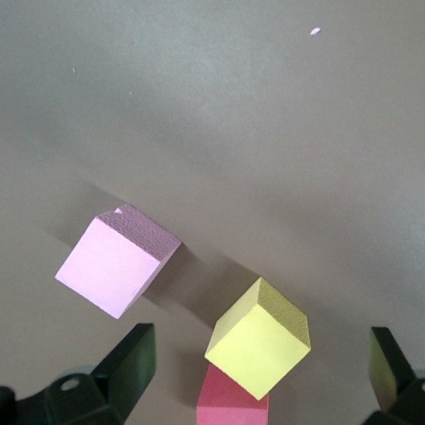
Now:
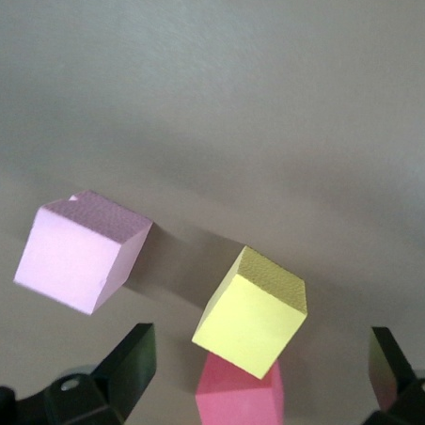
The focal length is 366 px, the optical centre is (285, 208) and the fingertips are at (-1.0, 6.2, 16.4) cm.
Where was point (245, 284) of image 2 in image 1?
[263, 314]
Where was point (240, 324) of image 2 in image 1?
[251, 349]
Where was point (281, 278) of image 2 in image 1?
[289, 312]
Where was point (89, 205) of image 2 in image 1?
[132, 219]
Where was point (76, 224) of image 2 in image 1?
[124, 237]
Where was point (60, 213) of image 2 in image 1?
[111, 225]
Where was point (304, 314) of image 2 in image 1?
[308, 348]
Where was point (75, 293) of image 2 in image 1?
[108, 298]
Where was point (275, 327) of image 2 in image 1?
[280, 355]
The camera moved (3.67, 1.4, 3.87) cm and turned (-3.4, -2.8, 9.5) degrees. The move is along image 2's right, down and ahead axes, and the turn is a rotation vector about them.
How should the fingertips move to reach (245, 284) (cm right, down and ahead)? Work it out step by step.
Match in image 1: (263, 314)
Lens distortion: small
Without the rotation = (263, 314) rotated by (3.4, 2.8, -9.5) degrees = (297, 292)
Shift in x = 297 − 245 = 52 px
Pixels from centre = 297 − 285 = 12 px
Depth = (focal length × move right − pixels from centre × move ahead) ÷ shift = (366 × 3.67 − 12 × 3.87) ÷ 52 = (1343.22 − 46.44) ÷ 52 = 1296.78 ÷ 52 = 24.9 cm
Right of the camera = (x − centre x) × depth ÷ focal length = (245 − 285) × 24.9 ÷ 366 = -2.7 cm
Down from the camera = (y − centre y) × depth ÷ focal length = (284 − 208) × 24.9 ÷ 366 = 5.2 cm
Offset = (right, down, depth) − fingertips = (-2.7, 5.2, 24.9) − (-1.0, 6.2, 16.4) = (-1.7, -1.0, 8.5) cm
Between the fingers? no
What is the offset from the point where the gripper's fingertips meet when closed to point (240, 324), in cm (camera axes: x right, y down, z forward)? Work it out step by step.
Match in image 1: (251, 349)
Lens distortion: small
Without the rotation = (251, 349) rotated by (3.4, 2.8, -9.5) degrees = (291, 327)
Shift in x = 291 − 240 = 51 px
Pixels from centre = 291 − 285 = 6 px
Depth = (focal length × move right − pixels from centre × move ahead) ÷ shift = (366 × 3.67 − 6 × 3.87) ÷ 51 = (1343.22 − 23.22) ÷ 51 = 1320 ÷ 51 = 25.9 cm
Right of the camera = (x − centre x) × depth ÷ focal length = (240 − 285) × 25.9 ÷ 366 = -3.2 cm
Down from the camera = (y − centre y) × depth ÷ focal length = (324 − 208) × 25.9 ÷ 366 = 8.2 cm
Offset = (right, down, depth) − fingertips = (-3.2, 8.2, 25.9) − (-1.0, 6.2, 16.4) = (-2.2, 2.0, 9.5) cm
Between the fingers? no
